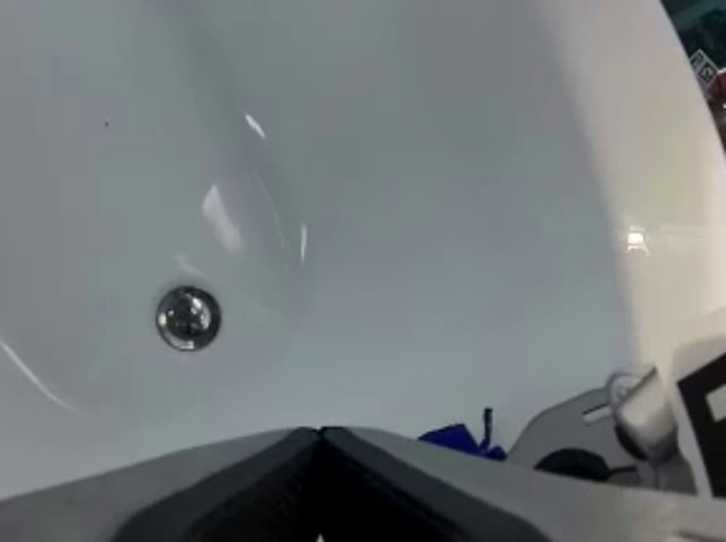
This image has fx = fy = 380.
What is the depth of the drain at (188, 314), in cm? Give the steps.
True size ~ 7.1 cm
Endpoints: (188, 284), (188, 352)
Apparent size = 352 - 284 = 68 px
Depth = focal length * true size / apparent size = 380 * 7.1 / 68 = 39.7 cm
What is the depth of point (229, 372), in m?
0.384
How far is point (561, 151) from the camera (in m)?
0.265
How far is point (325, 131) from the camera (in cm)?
37.5
